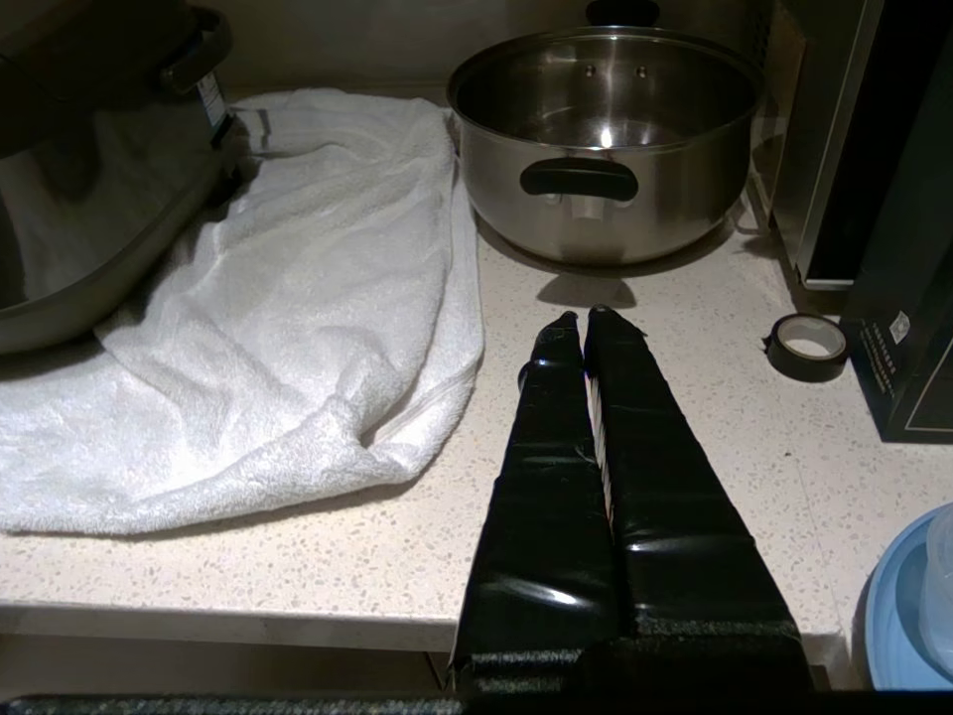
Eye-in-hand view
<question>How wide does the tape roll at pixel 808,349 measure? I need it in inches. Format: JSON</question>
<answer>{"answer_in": 2.0}</answer>
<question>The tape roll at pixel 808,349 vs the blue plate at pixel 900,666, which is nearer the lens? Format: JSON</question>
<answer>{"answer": "blue plate"}</answer>
